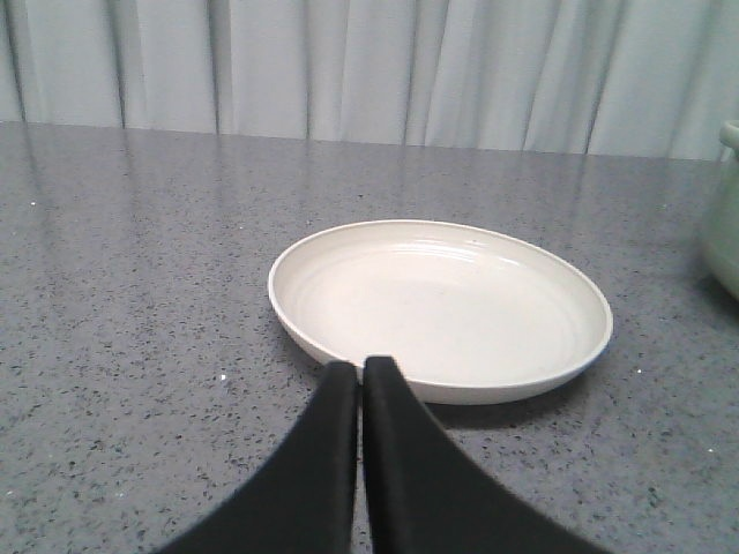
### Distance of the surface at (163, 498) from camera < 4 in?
no

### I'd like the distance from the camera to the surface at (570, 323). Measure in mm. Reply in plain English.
The surface at (570, 323) lies at roughly 332 mm from the camera.

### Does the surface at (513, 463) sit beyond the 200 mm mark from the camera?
yes

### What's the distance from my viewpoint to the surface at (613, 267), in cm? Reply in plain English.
The surface at (613, 267) appears at a camera distance of 44.2 cm.

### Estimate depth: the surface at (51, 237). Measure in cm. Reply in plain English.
The camera sees the surface at (51, 237) at a depth of 44.0 cm.

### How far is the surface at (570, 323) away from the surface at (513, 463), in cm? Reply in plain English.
In the real scene, the surface at (570, 323) and the surface at (513, 463) are separated by 11.1 cm, point to point.

